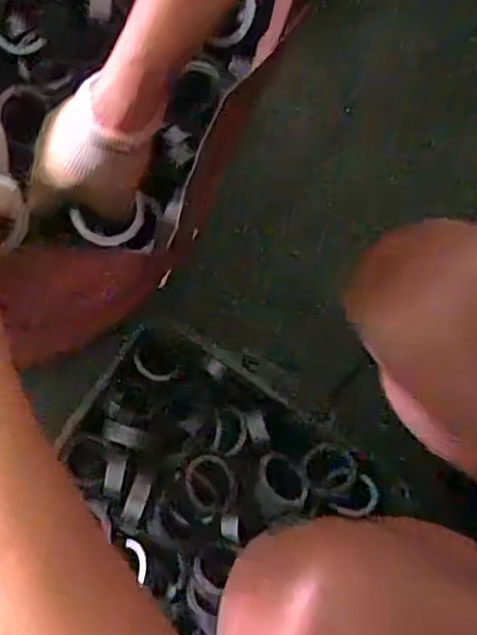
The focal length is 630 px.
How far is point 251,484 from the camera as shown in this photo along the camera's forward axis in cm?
62.8

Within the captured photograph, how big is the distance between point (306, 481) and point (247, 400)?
91mm

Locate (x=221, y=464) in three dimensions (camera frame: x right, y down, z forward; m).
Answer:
(-0.023, 0.138, 0.626)

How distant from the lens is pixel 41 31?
475 mm

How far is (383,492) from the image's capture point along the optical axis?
2.099 feet

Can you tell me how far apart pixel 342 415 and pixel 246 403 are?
0.307 ft

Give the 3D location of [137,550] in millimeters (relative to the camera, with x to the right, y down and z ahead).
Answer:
(-96, 206, 579)

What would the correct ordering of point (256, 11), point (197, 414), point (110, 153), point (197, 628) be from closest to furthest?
point (110, 153)
point (256, 11)
point (197, 628)
point (197, 414)

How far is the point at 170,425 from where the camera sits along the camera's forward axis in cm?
61.9

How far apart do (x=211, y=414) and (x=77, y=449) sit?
13.4 cm

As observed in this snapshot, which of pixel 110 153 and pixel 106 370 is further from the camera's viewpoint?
pixel 106 370

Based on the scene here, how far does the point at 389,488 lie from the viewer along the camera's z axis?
64.1 centimetres

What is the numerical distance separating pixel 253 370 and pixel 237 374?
1.6 centimetres

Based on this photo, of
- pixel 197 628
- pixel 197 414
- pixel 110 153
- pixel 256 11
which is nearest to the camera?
pixel 110 153

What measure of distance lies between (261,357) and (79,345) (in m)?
0.182

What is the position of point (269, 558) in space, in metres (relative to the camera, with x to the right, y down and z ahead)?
(0.012, 0.131, 0.372)

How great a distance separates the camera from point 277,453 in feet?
2.096

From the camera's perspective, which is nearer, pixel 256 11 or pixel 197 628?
pixel 256 11

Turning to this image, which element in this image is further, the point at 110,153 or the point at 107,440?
the point at 107,440

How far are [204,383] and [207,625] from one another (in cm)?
20.6

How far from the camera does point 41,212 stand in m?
0.429

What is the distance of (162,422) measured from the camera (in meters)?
0.617

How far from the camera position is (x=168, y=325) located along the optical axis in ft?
2.046
